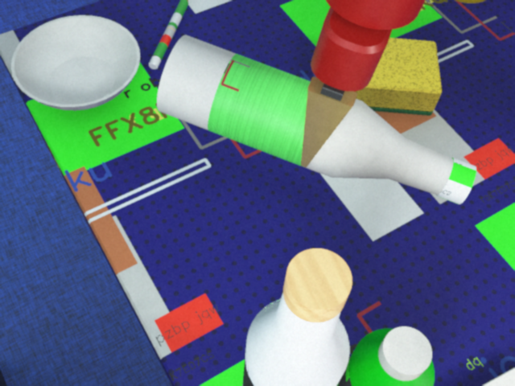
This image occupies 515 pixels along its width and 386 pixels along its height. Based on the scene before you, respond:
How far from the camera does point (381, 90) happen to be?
0.61 metres

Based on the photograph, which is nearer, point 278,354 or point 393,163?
point 278,354

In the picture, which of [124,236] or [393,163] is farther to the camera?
[124,236]

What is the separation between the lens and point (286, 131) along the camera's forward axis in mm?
427

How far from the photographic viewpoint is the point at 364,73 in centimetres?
34.3

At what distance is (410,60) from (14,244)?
1.09 meters

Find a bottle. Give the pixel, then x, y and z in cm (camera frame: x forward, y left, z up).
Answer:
(302, 326), at (29.2, -2.1, -6.4)

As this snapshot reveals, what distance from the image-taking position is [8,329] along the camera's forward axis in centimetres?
130.1

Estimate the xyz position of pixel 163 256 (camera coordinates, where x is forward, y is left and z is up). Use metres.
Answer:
(0.535, 0.082, -0.055)

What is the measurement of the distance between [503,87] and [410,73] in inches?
4.75

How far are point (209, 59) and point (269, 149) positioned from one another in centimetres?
7.6

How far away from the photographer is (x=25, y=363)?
1264mm

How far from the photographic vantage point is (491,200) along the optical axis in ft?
1.91

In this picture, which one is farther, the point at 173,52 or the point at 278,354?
the point at 173,52

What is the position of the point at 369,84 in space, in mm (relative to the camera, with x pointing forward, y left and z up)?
(605, -111, 107)

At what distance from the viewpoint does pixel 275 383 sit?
1.107 ft

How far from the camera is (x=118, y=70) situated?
639mm

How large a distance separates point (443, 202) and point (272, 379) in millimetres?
309
